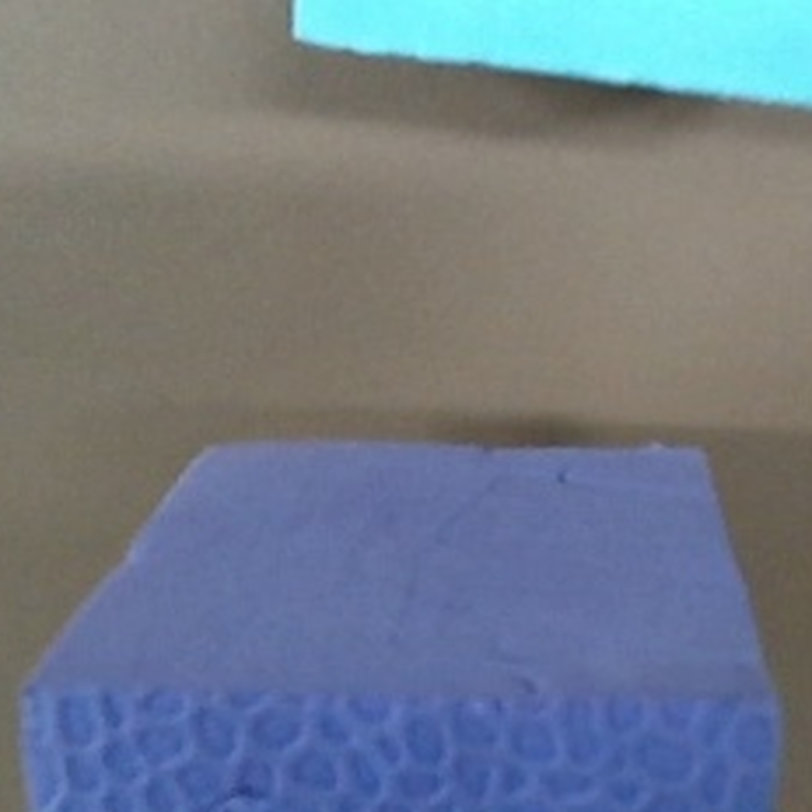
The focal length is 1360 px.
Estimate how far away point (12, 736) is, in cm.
23.5
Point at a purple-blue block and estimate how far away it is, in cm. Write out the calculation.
Location: (407, 736)
Opposite edges: (29, 792), (771, 792)
Apparent span = 771 − 29 = 742 px
Physical span ≈ 5.8 cm
Depth = focal length × physical span ÷ apparent span = 1360 × 5.8 ÷ 742 = 10.6 cm
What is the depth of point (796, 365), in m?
0.206
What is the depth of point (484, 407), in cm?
21.1
